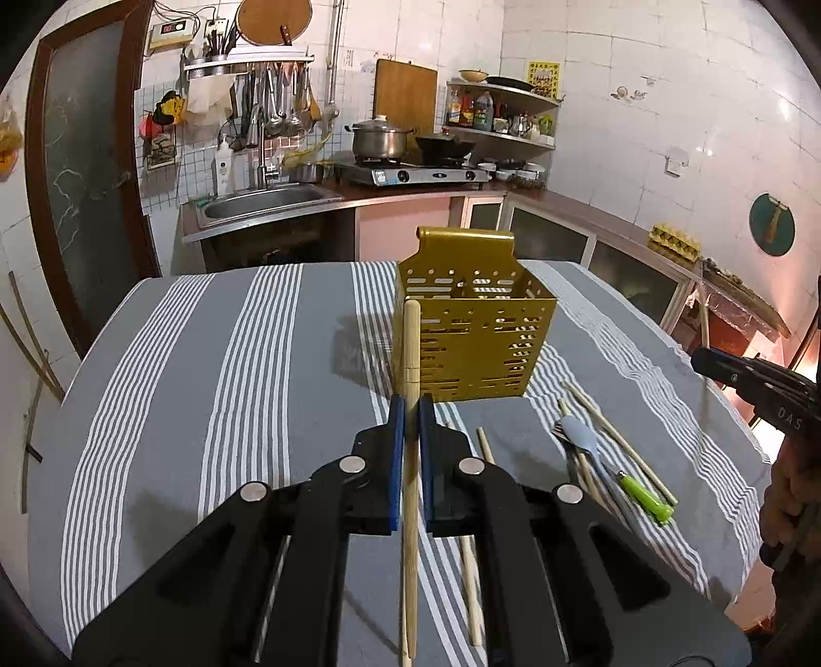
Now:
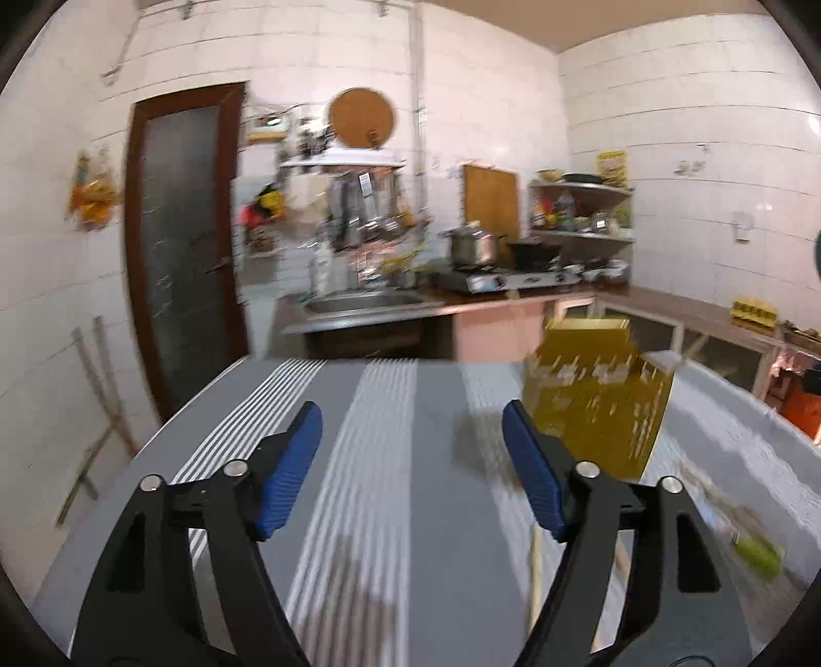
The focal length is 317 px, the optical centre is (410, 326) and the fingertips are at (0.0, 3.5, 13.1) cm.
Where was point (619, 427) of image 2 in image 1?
[499, 344]
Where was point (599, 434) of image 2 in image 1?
[475, 350]
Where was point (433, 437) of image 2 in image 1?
[315, 344]
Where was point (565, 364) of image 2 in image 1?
[439, 277]
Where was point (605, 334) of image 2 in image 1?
[489, 246]
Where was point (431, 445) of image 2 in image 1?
[312, 352]
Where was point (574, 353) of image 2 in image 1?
[451, 265]
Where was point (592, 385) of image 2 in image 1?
[471, 300]
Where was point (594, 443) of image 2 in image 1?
[470, 358]
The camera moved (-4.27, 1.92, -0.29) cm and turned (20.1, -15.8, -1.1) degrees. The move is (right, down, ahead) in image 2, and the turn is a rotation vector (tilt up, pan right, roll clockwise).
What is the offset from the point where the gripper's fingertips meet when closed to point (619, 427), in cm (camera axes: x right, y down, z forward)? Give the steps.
Match in image 1: (499, 344)
Lens distortion: too large to triangulate
Depth: about 24.0 cm
Right of the camera: about 19.7 cm
Down from the camera: about 9.4 cm
From the fingertips = (right, down, depth) - fingertips = (19.7, 9.4, 24.0) - (0.0, 3.5, 13.1) = (19.7, 5.9, 10.9) cm
Between the fingers? no
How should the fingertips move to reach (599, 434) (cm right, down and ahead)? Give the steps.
Match in image 1: (475, 350)
Lens distortion: too large to triangulate
Depth: about 24.5 cm
Right of the camera: about 17.7 cm
Down from the camera: about 10.0 cm
From the fingertips = (right, down, depth) - fingertips = (17.7, 10.0, 24.5) - (0.0, 3.5, 13.1) = (17.7, 6.5, 11.4) cm
Between the fingers? no
